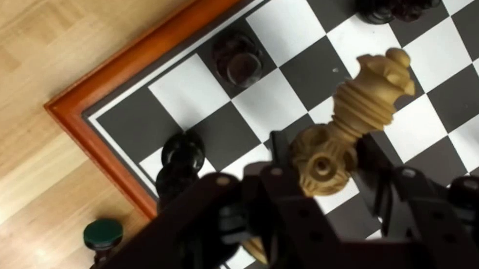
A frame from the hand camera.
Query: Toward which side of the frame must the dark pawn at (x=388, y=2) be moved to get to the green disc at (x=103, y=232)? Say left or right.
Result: left
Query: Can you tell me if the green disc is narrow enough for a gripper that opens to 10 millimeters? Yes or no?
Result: No
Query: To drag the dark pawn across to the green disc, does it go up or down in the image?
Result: down
